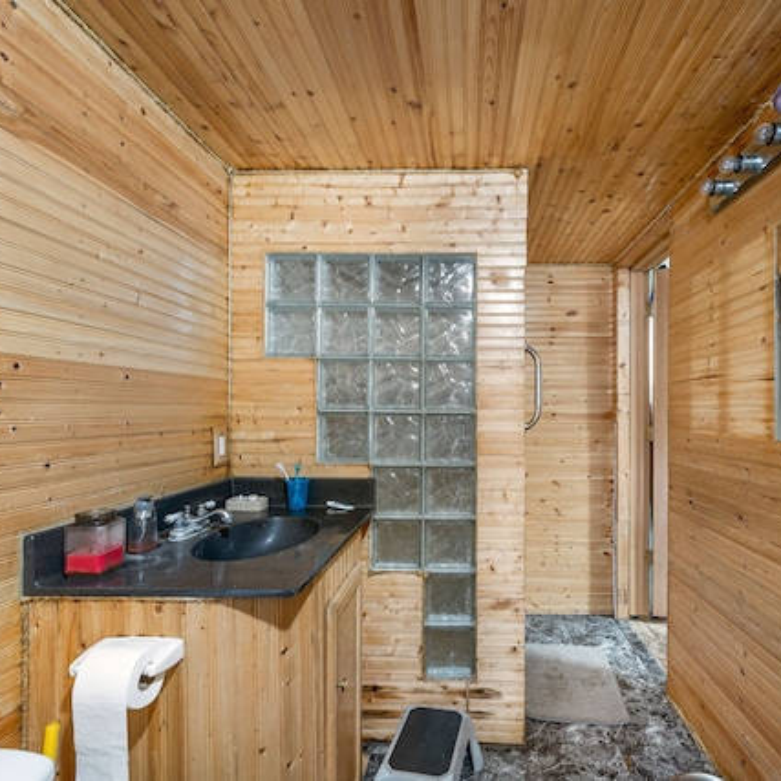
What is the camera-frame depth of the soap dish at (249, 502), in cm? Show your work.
Edge pixels: (224, 503), (269, 503)
Physical size across the line of sight ≈ 18.2 cm
Size in the image = 269 − 224 = 45 px
Focal length ≈ 470 px
Distance = focal length × physical size / size in the image = 470 × 18.2 / 45 = 190.1 cm
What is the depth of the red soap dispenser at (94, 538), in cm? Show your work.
Edge pixels: (96, 509), (95, 575)
Physical size across the line of sight ≈ 17.4 cm
Size in the image = √((96 − 95)² + (575 − 509)²) = 66 px
Distance = focal length × physical size / size in the image = 470 × 17.4 / 66 = 123.9 cm
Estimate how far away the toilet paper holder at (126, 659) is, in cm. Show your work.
Edge pixels: (74, 660), (182, 660)
Physical size across the line of sight ≈ 25.1 cm
Size in the image = 182 − 74 = 108 px
Distance = focal length × physical size / size in the image = 470 × 25.1 / 108 = 109.2 cm
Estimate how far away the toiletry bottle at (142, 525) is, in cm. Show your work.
Edge pixels: (143, 496), (142, 554)
Physical size across the line of sight ≈ 17.6 cm
Size in the image = √((143 − 142)² + (554 − 496)²) = 58 px
Distance = focal length × physical size / size in the image = 470 × 17.6 / 58 = 142.6 cm
